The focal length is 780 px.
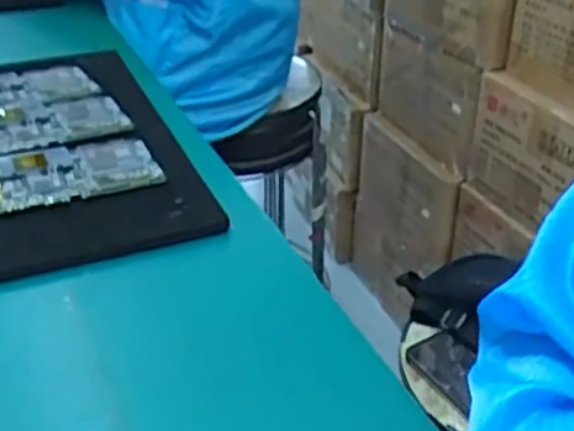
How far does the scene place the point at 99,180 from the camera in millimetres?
583

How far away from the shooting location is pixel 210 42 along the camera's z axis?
105.3 cm

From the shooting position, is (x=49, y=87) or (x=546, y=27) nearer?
(x=49, y=87)

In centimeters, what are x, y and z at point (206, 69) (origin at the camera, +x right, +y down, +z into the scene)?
(-11.0, -19.9, 106.4)

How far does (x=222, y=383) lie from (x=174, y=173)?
167mm

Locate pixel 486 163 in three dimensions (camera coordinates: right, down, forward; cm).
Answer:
(30.8, -8.0, 121.1)

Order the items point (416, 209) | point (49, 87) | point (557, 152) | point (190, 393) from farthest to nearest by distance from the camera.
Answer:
point (416, 209) → point (557, 152) → point (49, 87) → point (190, 393)

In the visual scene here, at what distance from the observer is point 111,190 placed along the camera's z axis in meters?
0.583

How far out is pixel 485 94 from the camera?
1191 millimetres

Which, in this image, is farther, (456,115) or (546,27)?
(456,115)

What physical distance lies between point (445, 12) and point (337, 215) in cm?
56.5

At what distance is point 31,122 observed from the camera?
657 millimetres

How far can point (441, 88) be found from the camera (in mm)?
1281

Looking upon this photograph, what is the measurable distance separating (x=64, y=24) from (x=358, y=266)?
0.905 meters

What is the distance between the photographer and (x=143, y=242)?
0.541 metres

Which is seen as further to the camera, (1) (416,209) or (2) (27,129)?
(1) (416,209)

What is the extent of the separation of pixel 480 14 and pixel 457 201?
0.305m

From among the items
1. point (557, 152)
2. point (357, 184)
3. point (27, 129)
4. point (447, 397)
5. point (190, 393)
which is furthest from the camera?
point (357, 184)

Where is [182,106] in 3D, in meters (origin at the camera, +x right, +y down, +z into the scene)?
(-0.144, -0.149, 1.065)

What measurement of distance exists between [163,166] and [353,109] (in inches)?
39.95

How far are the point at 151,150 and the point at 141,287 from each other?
0.449 feet

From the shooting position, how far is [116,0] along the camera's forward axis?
41.15 inches

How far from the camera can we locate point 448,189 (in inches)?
50.85
